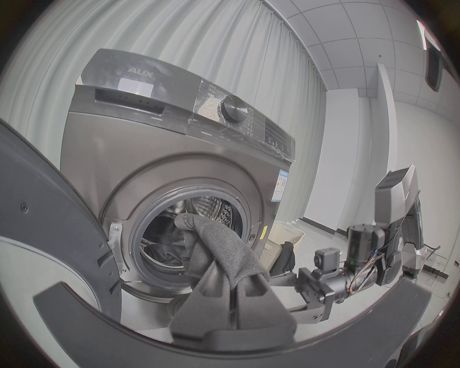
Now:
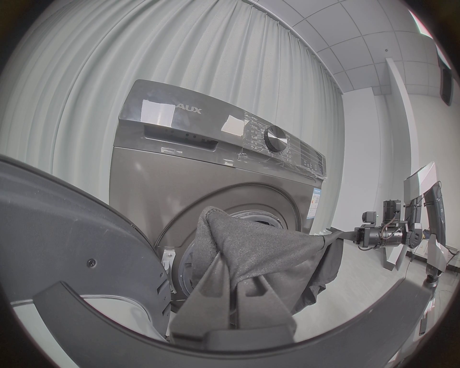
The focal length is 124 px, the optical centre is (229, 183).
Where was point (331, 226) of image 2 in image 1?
[303, 216]
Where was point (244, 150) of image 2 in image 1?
[196, 115]
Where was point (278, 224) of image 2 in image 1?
[237, 203]
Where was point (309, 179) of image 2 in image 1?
[274, 158]
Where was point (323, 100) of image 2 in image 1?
[305, 94]
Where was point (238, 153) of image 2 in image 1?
[189, 119]
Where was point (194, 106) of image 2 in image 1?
[146, 70]
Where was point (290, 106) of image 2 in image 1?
[270, 94]
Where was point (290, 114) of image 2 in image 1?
[270, 102]
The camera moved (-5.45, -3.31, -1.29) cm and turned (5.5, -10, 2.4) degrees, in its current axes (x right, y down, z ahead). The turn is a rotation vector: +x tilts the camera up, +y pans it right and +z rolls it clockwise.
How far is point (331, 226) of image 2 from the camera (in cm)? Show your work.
Match in image 1: (303, 216)
Lens distortion: too large to triangulate
Estimated depth ≈ 192.4 cm
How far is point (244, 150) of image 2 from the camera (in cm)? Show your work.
Match in image 1: (196, 115)
Lens distortion: too large to triangulate
Estimated depth ≈ 23.1 cm
